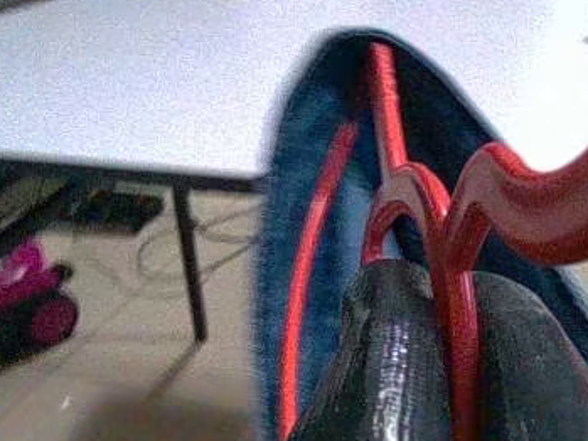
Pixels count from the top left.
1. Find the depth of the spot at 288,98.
Roughly 185 mm
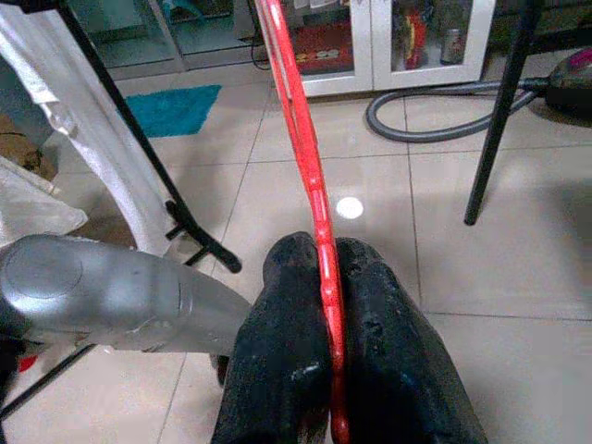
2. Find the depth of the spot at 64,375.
Roughly 903 mm
